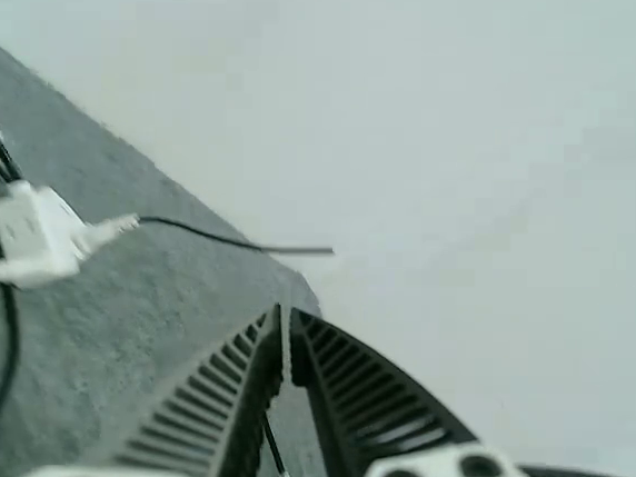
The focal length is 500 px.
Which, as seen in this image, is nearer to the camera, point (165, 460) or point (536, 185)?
point (165, 460)

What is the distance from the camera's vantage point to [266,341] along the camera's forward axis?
11.7cm

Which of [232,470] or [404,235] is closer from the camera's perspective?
[232,470]

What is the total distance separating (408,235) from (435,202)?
2.42 inches

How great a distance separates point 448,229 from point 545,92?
0.703 ft

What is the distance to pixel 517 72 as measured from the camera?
57.0 cm

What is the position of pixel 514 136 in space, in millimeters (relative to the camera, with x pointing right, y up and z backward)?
(246, 128, -630)

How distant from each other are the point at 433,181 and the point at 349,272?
185 mm

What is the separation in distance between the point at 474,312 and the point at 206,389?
0.65 m

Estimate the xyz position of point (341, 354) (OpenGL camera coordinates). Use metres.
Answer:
(0.005, -0.024, -0.107)

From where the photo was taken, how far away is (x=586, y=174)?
64.1 centimetres

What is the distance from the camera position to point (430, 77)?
0.57m

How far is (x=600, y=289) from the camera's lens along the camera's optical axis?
63.6 cm

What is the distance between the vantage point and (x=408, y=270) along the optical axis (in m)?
0.73

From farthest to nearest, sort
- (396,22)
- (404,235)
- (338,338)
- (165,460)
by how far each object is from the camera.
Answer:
(404,235), (396,22), (338,338), (165,460)

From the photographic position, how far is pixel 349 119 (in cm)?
59.7

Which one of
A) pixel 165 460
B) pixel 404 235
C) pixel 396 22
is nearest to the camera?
pixel 165 460

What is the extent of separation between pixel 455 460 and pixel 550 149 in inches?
25.69

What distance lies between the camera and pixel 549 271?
658 mm

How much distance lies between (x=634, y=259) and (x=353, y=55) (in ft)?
1.39

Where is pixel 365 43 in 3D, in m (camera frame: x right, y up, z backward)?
(0.050, 0.207, -0.533)

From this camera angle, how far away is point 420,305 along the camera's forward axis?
2.361 ft
